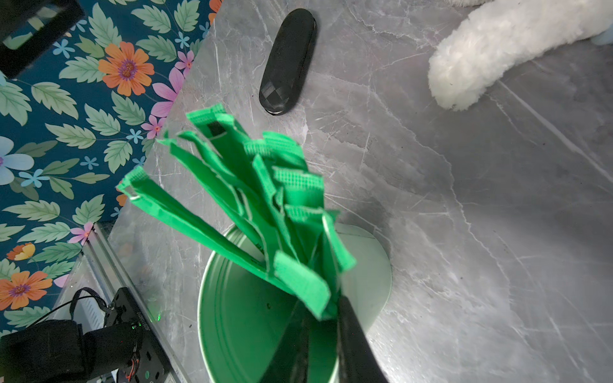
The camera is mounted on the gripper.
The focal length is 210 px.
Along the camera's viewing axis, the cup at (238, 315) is 156 mm out.
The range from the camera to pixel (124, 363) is 349 mm.
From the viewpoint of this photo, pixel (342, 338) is 71 mm away.
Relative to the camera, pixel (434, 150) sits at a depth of 244 mm.
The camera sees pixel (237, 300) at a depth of 159 mm.
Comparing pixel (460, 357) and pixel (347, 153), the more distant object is pixel (347, 153).
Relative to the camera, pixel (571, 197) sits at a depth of 189 mm.
